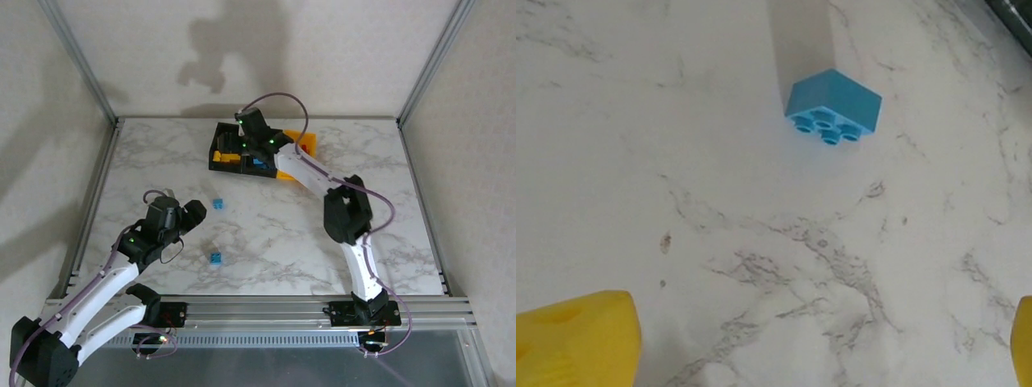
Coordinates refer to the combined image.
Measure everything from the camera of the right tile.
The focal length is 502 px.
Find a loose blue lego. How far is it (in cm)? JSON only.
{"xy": [834, 105], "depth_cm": 22.1}
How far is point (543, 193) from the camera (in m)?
0.180
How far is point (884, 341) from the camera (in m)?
0.266
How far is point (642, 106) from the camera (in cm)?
20.4
